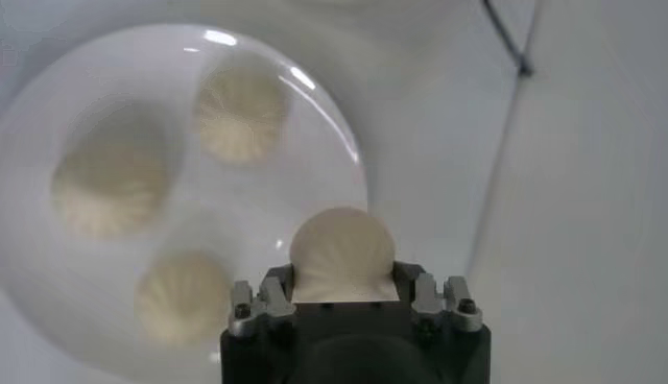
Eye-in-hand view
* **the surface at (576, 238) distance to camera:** 39 cm
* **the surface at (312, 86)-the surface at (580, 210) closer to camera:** the surface at (312, 86)
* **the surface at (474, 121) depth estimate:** 36 cm
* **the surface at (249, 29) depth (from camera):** 29 cm
